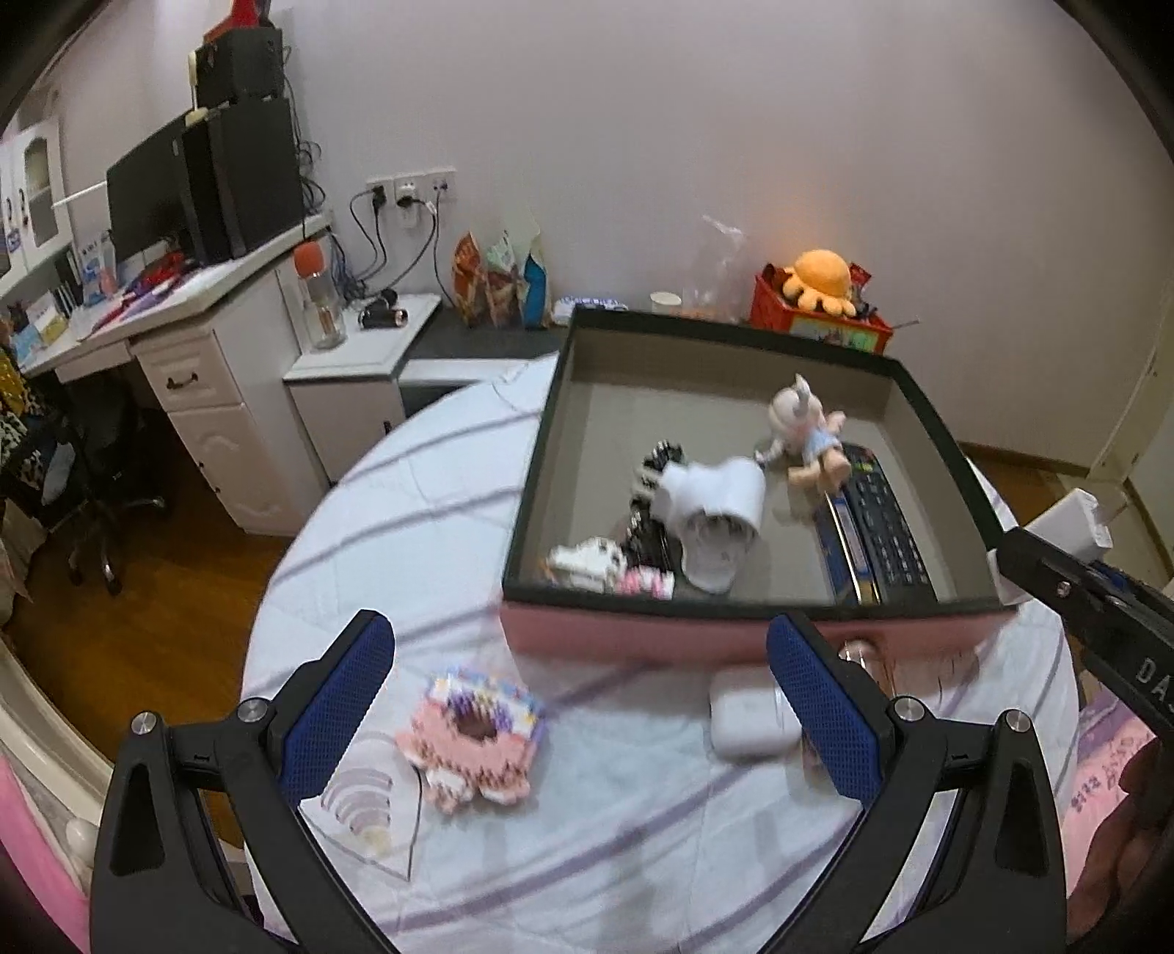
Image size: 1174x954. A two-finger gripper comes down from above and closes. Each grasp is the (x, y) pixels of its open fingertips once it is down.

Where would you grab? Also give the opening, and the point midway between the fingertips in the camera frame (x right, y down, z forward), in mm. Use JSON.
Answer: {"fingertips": [[423, 665], [533, 832]], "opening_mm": 90, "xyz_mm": [-43, 110, 162]}

